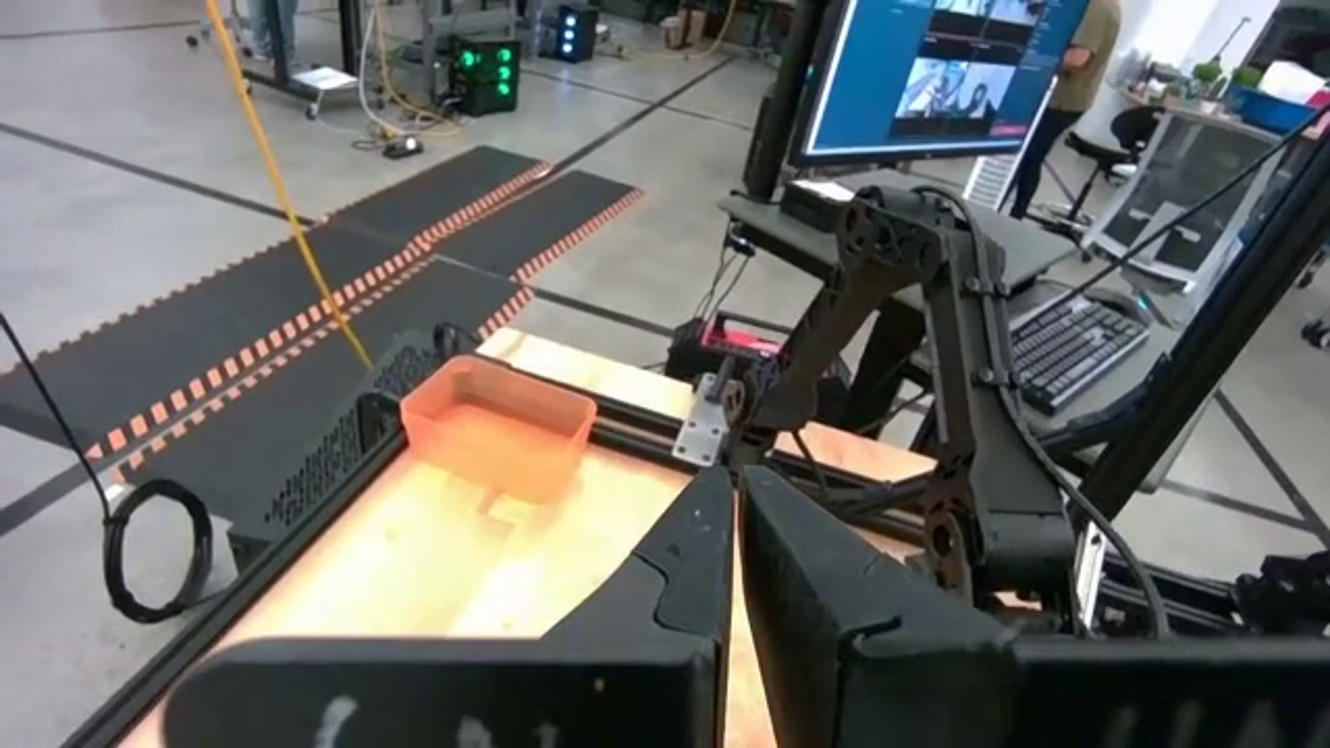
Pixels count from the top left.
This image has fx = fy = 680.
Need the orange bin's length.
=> 19.6 cm
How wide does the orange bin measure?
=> 13.7 cm
